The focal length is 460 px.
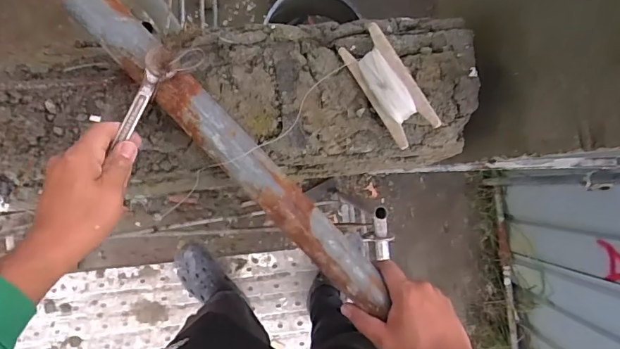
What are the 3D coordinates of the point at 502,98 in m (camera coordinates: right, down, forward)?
(0.267, -0.105, 0.643)

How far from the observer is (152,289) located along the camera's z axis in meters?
1.38

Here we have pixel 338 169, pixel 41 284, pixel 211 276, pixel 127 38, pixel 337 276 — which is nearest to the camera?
pixel 41 284

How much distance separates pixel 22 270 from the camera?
1.294ft

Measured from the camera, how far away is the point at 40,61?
0.55 meters

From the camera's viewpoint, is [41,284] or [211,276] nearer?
[41,284]

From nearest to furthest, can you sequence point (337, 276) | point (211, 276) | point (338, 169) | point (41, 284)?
point (41, 284), point (337, 276), point (338, 169), point (211, 276)

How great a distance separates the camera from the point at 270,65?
0.57 m

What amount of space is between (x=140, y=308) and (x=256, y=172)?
1049 millimetres

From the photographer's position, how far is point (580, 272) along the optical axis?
7.399 ft

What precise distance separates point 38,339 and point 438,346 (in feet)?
4.26

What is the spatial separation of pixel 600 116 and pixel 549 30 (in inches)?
5.11

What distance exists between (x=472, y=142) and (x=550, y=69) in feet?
0.71

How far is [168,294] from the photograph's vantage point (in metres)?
1.39

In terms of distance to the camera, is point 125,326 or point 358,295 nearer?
point 358,295

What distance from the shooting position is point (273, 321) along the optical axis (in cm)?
139.4

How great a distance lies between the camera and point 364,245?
1.38m

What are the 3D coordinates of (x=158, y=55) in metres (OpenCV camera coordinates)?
(-0.156, -0.123, 0.478)

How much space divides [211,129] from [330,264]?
0.665 ft

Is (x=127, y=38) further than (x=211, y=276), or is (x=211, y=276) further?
(x=211, y=276)

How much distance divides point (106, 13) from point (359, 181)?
99.94 inches

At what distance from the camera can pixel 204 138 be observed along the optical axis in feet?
1.66

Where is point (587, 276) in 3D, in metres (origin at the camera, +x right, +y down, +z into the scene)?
(1.319, 0.486, 2.202)
